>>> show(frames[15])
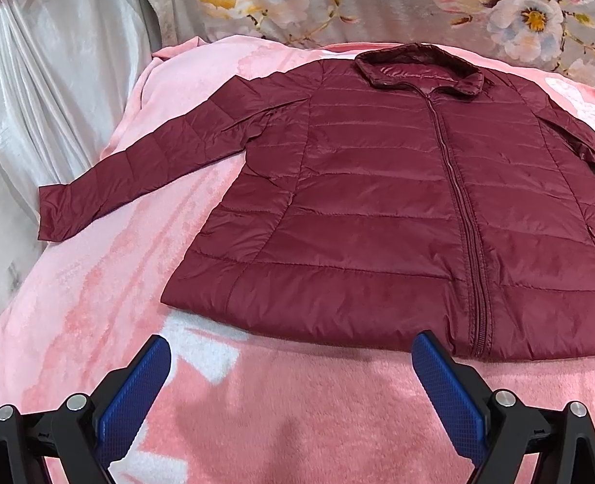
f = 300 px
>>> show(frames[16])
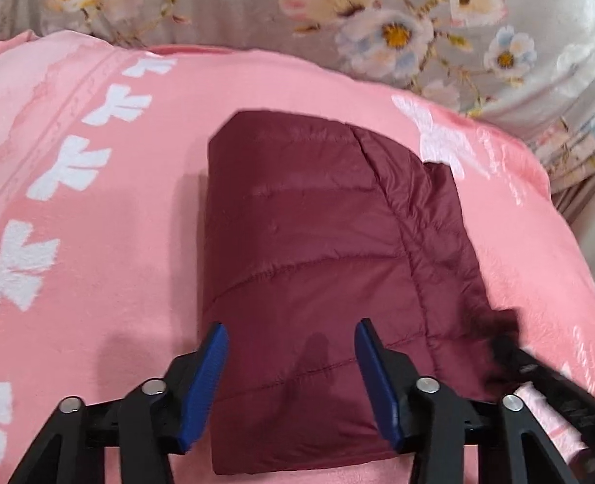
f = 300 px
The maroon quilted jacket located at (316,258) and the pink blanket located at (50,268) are 0.245 meters apart.
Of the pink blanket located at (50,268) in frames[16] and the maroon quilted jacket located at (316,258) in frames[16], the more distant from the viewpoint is the pink blanket.
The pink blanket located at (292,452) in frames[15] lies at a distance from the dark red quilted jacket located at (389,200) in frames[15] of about 0.229 meters.
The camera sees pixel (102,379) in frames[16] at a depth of 0.175 meters.
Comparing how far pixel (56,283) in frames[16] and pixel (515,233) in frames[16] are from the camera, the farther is pixel (515,233) in frames[16].
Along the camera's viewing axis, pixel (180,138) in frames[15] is 0.443 meters out.
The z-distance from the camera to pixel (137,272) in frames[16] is 0.240 meters.
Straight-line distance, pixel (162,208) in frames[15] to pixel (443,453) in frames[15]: 0.394 meters.
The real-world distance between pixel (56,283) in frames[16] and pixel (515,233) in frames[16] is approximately 0.680 meters.
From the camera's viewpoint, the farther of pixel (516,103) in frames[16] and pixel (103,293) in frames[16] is pixel (516,103) in frames[16].
